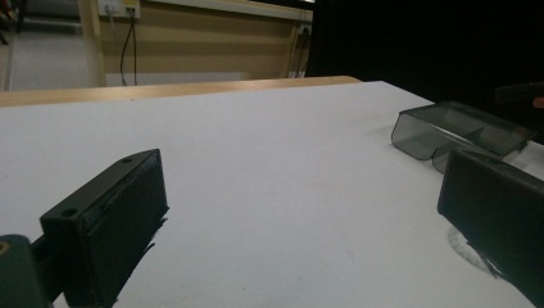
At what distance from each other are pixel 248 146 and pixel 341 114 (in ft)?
0.669

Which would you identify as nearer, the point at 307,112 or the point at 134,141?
the point at 134,141

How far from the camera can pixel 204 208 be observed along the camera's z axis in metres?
0.218

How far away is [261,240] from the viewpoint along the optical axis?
20.1cm

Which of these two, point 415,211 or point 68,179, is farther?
point 415,211

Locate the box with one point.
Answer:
[459,128]

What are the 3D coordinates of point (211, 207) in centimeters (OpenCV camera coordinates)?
(-4.7, 4.3, 22.1)

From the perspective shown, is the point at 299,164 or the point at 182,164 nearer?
the point at 182,164

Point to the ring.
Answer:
(463, 247)

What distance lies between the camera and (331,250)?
0.674 feet

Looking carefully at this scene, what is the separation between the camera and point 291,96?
1.568 feet

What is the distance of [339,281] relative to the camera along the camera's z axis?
0.602 ft

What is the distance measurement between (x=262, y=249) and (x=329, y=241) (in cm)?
5.4

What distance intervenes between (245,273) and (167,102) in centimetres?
27.6

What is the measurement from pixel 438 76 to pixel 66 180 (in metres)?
1.191

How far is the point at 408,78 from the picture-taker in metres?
1.148

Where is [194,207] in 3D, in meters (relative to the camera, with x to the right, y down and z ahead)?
(-0.060, 0.042, 0.217)

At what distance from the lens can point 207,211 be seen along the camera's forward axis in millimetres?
217

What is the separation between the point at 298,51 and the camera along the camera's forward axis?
74.22 inches
